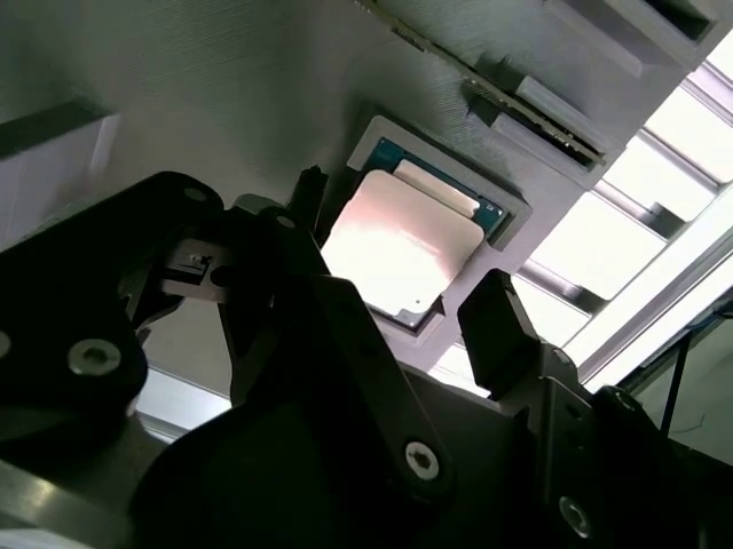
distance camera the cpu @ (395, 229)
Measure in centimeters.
14.3 centimeters

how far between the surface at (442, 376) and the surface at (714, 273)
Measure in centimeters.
11.5 centimeters

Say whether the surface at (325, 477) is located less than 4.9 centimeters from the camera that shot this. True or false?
false

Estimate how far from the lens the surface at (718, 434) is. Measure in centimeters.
123.8 centimeters

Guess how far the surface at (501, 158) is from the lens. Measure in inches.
5.7 inches

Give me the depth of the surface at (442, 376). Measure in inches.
8.1 inches

